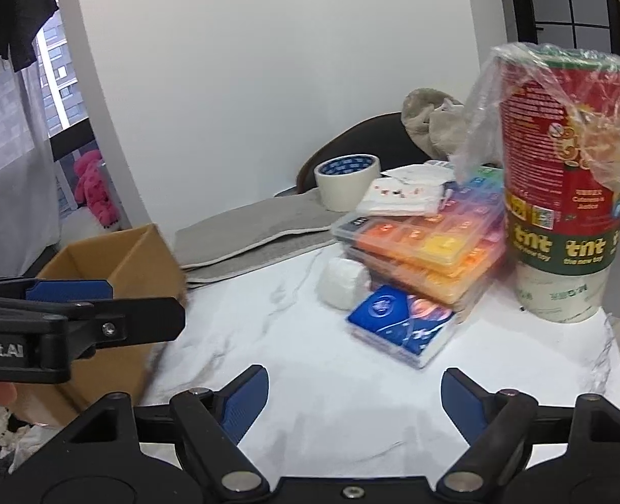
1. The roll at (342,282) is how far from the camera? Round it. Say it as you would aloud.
Thirty-two centimetres.
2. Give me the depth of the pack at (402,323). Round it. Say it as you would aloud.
Twenty-seven centimetres.
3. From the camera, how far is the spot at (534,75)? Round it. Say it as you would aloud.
Seventeen centimetres.
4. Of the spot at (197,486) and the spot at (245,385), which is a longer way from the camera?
The spot at (245,385).
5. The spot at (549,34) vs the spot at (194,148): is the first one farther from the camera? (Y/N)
Y.
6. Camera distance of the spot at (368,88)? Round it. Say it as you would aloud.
Ninety-three centimetres.
